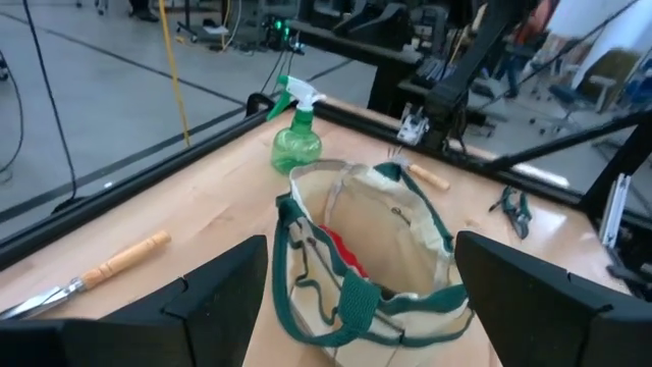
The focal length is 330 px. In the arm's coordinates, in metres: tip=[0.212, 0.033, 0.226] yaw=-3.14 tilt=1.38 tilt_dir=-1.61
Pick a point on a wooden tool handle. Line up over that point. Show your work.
Wooden tool handle: pixel (137, 253)
Spot straight below the gripper: below the image
Error right in the image ≈ -0.170 m
Error up in the image ≈ 0.181 m
Image right, in the arm's axes = (cos(yaw), sin(yaw)) = (cos(-3.14), sin(-3.14)) = (-1.000, -0.002)
Image up, in the arm's axes = (-sin(yaw), cos(yaw)) = (0.002, -1.000)
Move = error right * image right + error up * image up = -0.170 * (-1.000, -0.002) + 0.181 * (0.002, -1.000) = (0.170, -0.181) m
New position = tip + move = (0.212, 0.033) + (0.170, -0.181) = (0.382, -0.148) m
Length of the move = sqrt(0.170^2 + (-0.181)^2) = 0.248 m
Lined up to begin with (within 0.02 m)? 0.248 >= 0.02, so no
